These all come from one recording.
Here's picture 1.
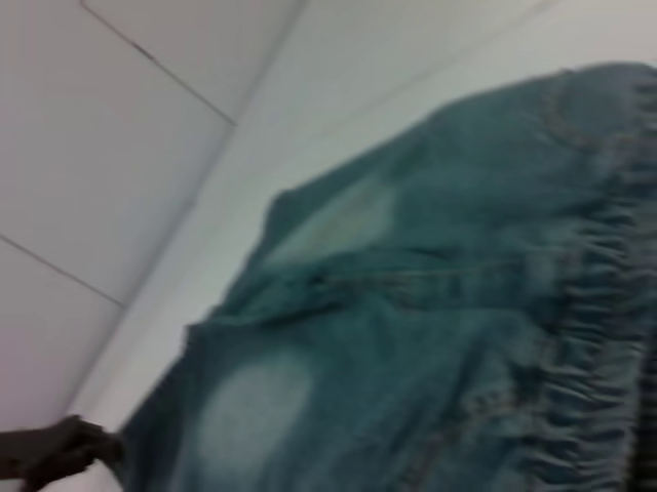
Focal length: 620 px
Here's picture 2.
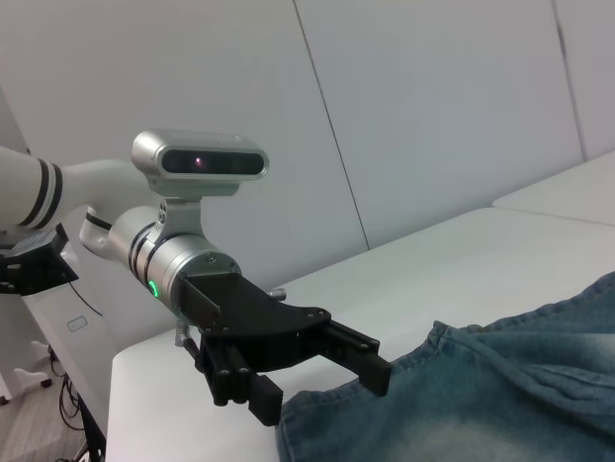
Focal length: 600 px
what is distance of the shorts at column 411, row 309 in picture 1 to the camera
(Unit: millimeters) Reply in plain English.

The photo places the shorts at column 411, row 309 in picture 1 at a depth of 374 mm.

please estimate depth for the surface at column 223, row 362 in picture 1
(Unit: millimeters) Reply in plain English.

The camera is separated from the surface at column 223, row 362 in picture 1 by 577 mm.

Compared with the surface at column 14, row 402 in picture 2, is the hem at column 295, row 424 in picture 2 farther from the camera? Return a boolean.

false

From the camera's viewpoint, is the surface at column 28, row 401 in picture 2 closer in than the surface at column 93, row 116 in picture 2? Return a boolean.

false

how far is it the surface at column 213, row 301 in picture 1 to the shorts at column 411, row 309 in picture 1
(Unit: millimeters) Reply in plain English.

Going straight from the surface at column 213, row 301 in picture 1 to the shorts at column 411, row 309 in picture 1 covers 380 mm.

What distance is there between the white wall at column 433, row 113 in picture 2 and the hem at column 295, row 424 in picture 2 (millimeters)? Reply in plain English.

Between the white wall at column 433, row 113 in picture 2 and the hem at column 295, row 424 in picture 2, the distance is 573 mm.

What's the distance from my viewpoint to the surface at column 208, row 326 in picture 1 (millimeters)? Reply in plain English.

The range from the camera to the surface at column 208, row 326 in picture 1 is 624 mm.

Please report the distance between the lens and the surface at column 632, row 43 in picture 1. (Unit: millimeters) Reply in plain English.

The surface at column 632, row 43 in picture 1 has a depth from the camera of 382 mm.

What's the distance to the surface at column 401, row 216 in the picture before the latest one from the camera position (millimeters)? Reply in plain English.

The camera is separated from the surface at column 401, row 216 in the picture before the latest one by 441 mm.

